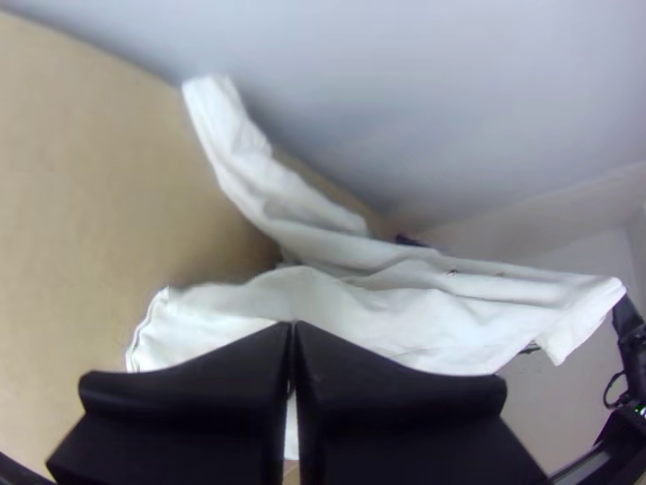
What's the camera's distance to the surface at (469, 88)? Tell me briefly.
I'd say 0.487 metres.
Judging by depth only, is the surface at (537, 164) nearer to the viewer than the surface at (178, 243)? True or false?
false
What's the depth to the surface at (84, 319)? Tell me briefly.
Looks like 0.177 metres.
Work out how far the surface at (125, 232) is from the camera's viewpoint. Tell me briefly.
Somewhere near 0.227 metres.
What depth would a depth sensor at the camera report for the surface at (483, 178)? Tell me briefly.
Approximately 0.808 metres.
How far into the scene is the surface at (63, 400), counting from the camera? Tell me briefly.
Maybe 0.141 metres.
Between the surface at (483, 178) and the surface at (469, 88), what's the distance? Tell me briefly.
The distance is about 0.386 metres.
